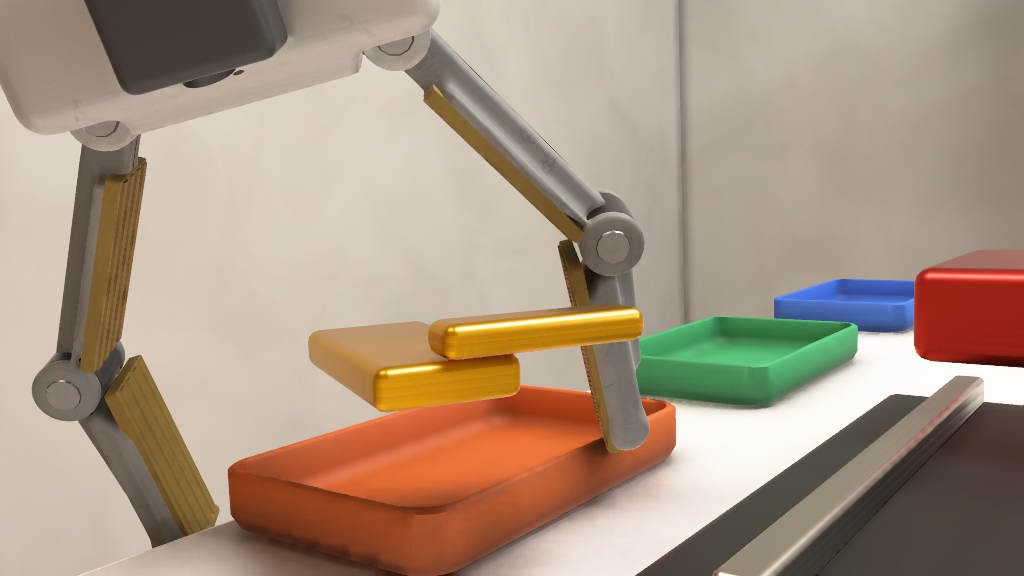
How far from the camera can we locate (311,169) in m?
1.88

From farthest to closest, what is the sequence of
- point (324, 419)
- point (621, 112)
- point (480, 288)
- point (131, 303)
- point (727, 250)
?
point (727, 250), point (621, 112), point (480, 288), point (324, 419), point (131, 303)

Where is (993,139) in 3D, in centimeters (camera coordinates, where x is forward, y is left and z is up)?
(261.6, -131.5, 40.6)

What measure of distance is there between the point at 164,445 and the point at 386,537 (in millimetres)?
83

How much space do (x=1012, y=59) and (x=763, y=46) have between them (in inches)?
27.66

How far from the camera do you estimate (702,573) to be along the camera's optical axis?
19.5 centimetres

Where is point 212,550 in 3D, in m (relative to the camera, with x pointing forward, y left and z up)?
(0.251, 0.079, -0.069)

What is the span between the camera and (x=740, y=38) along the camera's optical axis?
3007 millimetres

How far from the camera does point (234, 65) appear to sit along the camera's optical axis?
0.19 m

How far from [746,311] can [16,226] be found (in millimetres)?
2246

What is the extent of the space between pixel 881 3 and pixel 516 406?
2752 millimetres

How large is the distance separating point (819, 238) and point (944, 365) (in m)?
2.58

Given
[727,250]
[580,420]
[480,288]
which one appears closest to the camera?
[580,420]

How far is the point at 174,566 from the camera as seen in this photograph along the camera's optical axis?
0.24 meters

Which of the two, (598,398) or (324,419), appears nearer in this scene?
(598,398)

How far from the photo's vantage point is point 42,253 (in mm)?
1451

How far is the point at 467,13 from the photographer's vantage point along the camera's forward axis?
224.9 centimetres

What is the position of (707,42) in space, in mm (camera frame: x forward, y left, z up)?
(3073, -627, 788)

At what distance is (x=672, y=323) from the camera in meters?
3.15

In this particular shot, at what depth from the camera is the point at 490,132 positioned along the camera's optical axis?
23.5cm

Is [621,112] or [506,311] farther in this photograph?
[621,112]

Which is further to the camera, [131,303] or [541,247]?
[541,247]

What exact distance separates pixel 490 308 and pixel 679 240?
41.02 inches
